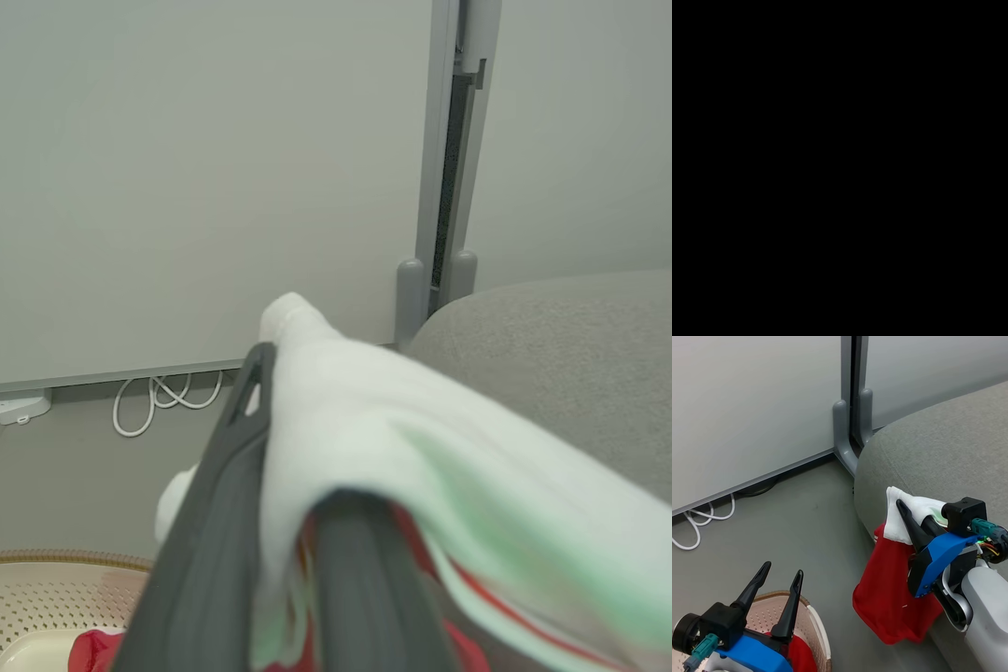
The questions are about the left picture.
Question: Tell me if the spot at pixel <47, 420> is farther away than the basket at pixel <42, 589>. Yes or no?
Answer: yes

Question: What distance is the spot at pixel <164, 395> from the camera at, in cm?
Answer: 81.8 cm

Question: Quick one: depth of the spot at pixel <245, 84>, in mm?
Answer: 520 mm

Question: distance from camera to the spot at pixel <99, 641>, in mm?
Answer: 468 mm

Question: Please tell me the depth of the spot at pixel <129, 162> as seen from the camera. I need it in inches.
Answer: 21.7 in

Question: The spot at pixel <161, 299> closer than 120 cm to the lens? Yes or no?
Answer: yes

